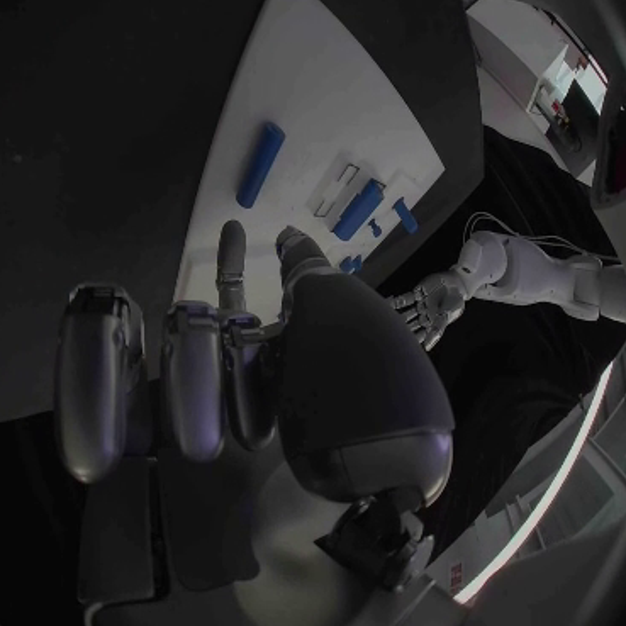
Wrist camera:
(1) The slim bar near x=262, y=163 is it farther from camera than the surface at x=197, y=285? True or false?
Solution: False
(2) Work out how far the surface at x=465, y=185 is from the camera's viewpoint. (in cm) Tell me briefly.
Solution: The range from the camera to the surface at x=465, y=185 is 50.6 cm.
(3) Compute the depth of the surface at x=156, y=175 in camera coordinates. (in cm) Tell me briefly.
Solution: In camera coordinates, the surface at x=156, y=175 has a depth of 10.6 cm.
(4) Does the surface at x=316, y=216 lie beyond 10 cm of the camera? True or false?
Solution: True
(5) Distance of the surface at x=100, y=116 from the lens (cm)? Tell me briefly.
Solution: The distance from the camera to the surface at x=100, y=116 is 6.0 cm.
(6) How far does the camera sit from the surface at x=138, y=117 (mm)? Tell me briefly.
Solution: Along the camera's viewing axis, the surface at x=138, y=117 is 74 mm out.
